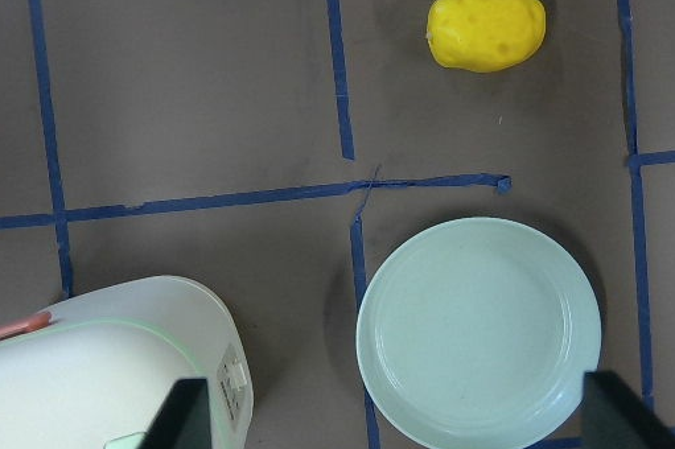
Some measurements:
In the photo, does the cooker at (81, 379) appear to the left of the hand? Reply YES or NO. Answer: YES.
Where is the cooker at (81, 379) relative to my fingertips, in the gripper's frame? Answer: Left 0.159 m / down 0.075 m / forward 0.171 m.
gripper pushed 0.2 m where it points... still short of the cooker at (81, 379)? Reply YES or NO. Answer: NO.
